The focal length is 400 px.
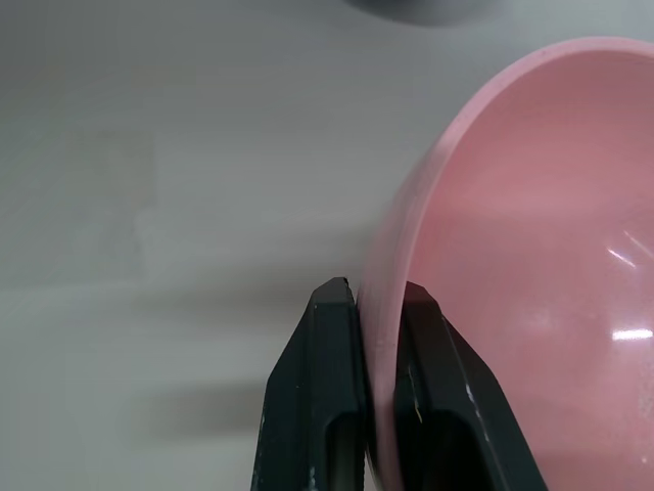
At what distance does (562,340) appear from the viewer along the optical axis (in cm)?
13.0

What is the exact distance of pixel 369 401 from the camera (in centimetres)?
6.4

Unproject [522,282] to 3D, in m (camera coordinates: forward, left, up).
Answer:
(0.125, -0.063, -0.012)

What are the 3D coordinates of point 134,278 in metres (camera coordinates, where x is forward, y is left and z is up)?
(0.142, 0.066, -0.012)

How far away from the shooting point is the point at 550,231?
0.126m

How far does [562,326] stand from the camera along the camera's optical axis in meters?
0.130

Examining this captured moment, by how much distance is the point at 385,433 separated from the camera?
6.3 cm

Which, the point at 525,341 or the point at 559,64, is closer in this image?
the point at 559,64

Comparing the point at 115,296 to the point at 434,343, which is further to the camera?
the point at 115,296

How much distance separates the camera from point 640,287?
13.4cm

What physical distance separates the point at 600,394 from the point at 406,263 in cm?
11.3

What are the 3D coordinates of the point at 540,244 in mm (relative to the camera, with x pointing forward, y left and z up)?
(126, -69, 0)

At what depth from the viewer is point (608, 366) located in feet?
0.436

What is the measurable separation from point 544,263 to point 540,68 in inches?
2.95

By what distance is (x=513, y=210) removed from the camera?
122mm

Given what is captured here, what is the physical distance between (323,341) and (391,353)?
11 millimetres

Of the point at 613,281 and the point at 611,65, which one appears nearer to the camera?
the point at 611,65

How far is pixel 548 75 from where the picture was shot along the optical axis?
7.4 cm

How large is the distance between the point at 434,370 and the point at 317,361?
18mm

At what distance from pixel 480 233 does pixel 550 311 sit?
37mm

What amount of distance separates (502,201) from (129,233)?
128 millimetres
